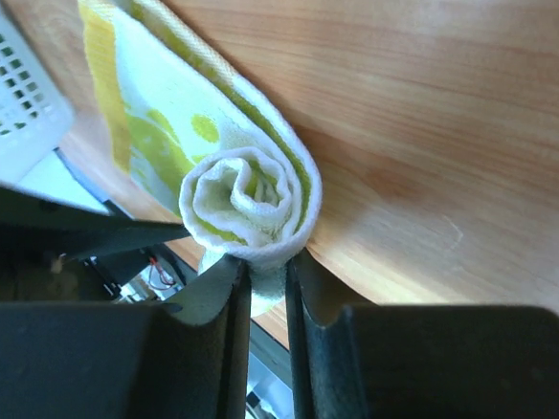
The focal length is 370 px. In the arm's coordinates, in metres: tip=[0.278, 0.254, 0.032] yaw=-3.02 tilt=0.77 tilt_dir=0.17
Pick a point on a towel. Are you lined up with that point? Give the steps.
Towel: at (198, 137)
Going straight down, the gripper lands at: (301, 210)
Offset right in the image ≈ -0.053 m
Offset up in the image ≈ 0.014 m
Image right, in the arm's axes = (cos(yaw), sin(yaw)) = (cos(-3.02), sin(-3.02)) = (-0.993, -0.121)
Image up, in the arm's axes = (-sin(yaw), cos(yaw)) = (0.121, -0.993)
Move = offset right * image right + offset up * image up = -0.053 * (-0.993, -0.121) + 0.014 * (0.121, -0.993) = (0.054, -0.007) m
Target = tip + move = (0.278, 0.254) + (0.054, -0.007) = (0.332, 0.247) m
Length of the move = sqrt(0.054^2 + (-0.007)^2) = 0.054 m
Lined up (within 0.02 m)? 0.054 >= 0.02, so no
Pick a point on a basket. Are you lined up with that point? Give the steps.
Basket: at (20, 113)
Going straight down, the gripper lands at: (301, 210)
Offset right in the image ≈ -0.274 m
Offset up in the image ≈ -0.077 m, after correcting for the viewing angle (in raw pixels, the point is above the landing spot)
Image right, in the arm's axes = (cos(yaw), sin(yaw)) = (cos(-3.02), sin(-3.02)) = (-0.993, -0.121)
Image up, in the arm's axes = (-sin(yaw), cos(yaw)) = (0.121, -0.993)
Move = offset right * image right + offset up * image up = -0.274 * (-0.993, -0.121) + (-0.077) * (0.121, -0.993) = (0.263, 0.110) m
Target = tip + move = (0.278, 0.254) + (0.263, 0.110) = (0.541, 0.364) m
Length of the move = sqrt(0.263^2 + 0.110^2) = 0.285 m
Lined up (within 0.02 m)? 0.285 >= 0.02, so no
